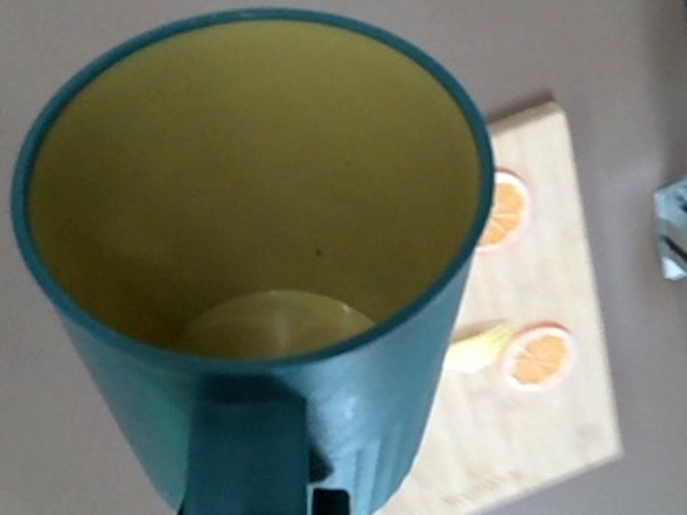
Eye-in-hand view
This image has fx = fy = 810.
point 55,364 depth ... 52.3 cm
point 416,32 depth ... 47.1 cm
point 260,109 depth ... 16.7 cm
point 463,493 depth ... 67.0 cm
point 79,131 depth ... 14.7 cm
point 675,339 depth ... 65.5 cm
